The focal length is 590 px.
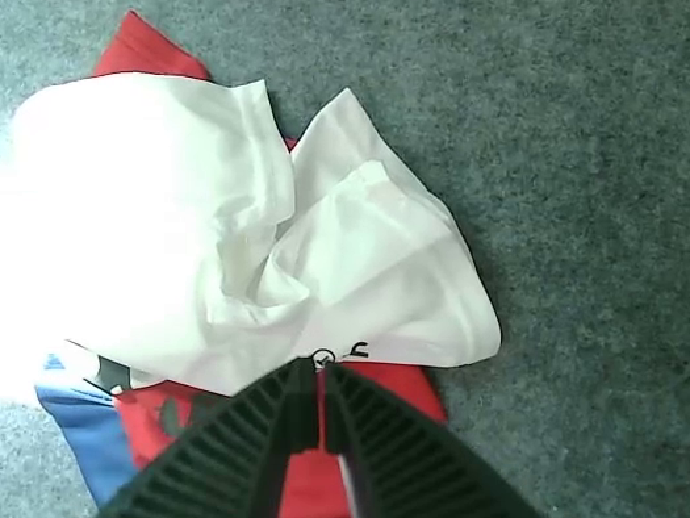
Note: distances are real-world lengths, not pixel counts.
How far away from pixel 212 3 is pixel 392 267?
204 millimetres

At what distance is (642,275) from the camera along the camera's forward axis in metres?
0.293

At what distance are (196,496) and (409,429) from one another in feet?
0.126

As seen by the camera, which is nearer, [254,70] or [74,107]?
[74,107]

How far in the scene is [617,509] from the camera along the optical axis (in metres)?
0.276

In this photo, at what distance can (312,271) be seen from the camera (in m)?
0.270

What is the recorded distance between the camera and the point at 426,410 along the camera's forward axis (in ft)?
0.931

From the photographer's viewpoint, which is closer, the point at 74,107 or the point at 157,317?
the point at 157,317

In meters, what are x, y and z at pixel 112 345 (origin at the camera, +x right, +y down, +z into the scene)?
(-0.105, 0.039, 0.268)

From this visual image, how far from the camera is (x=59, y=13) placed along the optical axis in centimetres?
37.1

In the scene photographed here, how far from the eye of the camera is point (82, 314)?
27.8 cm

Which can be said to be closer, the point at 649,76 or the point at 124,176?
the point at 124,176

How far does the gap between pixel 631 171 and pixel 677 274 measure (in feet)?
0.184

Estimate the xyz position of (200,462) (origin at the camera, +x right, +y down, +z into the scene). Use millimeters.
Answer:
(-24, 33, 97)

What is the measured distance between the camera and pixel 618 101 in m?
0.310

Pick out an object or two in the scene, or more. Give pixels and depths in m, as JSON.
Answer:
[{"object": "white shirt", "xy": [237, 235], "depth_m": 0.262}, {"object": "blue shirt", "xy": [71, 433], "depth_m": 0.302}, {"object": "red shirt", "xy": [295, 510], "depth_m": 0.265}]

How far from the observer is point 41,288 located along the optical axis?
1.117ft

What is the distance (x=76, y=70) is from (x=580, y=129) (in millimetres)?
291
